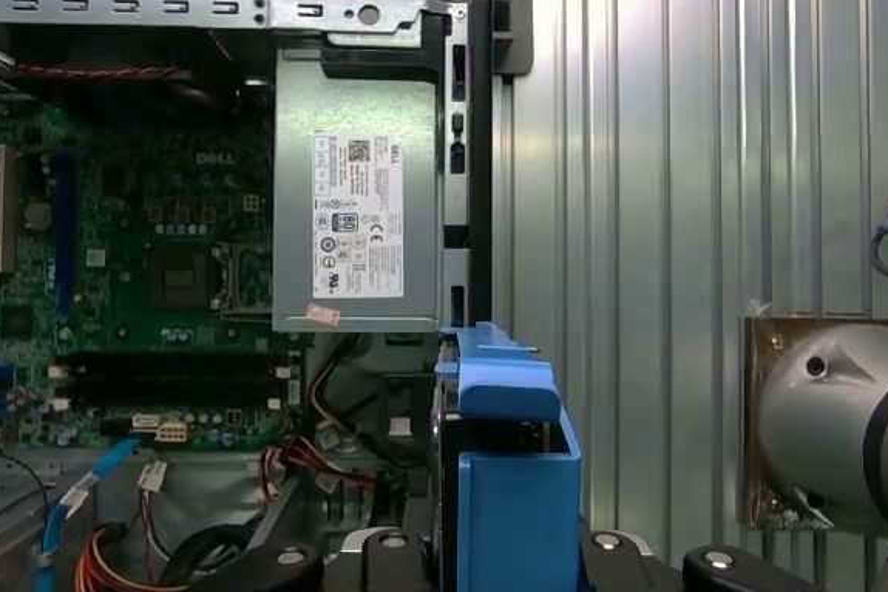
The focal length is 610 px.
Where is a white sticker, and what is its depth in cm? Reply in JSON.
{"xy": [357, 176], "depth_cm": 29.0}
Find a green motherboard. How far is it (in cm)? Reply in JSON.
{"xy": [107, 300], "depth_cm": 42.1}
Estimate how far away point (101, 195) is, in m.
0.42
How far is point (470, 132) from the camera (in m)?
0.28
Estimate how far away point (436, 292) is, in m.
0.29
